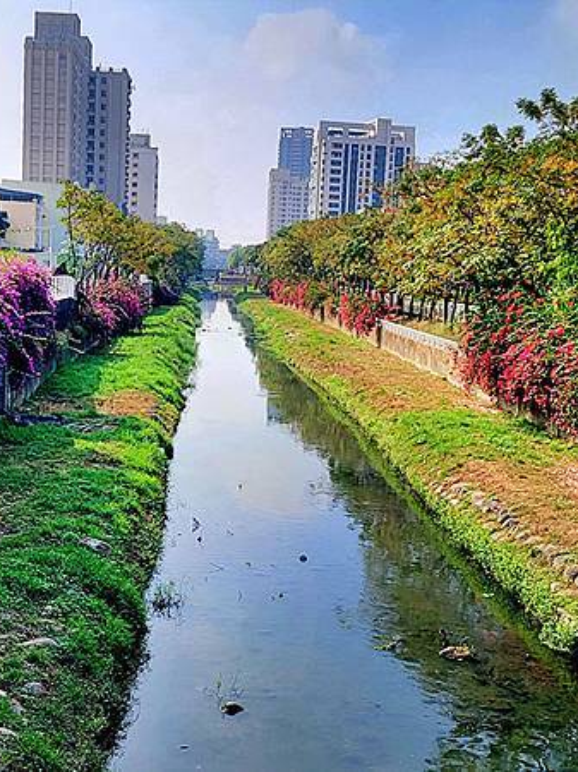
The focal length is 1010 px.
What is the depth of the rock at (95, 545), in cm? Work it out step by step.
Edges: (79, 541), (111, 550)
True span ≈ 35.5 cm
Span in the image = √((111 - 79)² + (550 - 541)²) = 33 px
Distance = focal length · true span / span in the image = 1010 · 35.5 / 33 = 1086.5 cm
